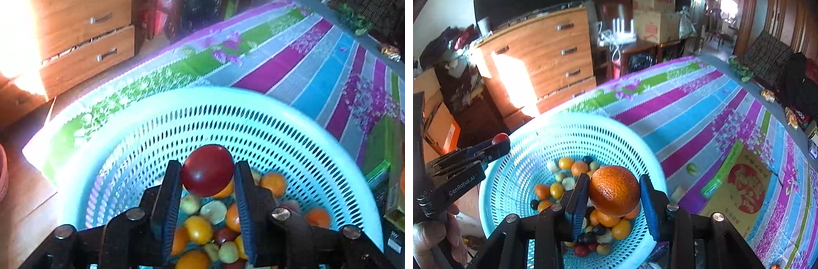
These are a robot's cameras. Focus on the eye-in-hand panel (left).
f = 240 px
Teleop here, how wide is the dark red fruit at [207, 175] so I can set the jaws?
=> 2.9 cm.
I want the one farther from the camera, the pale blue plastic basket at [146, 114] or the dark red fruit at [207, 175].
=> The pale blue plastic basket.
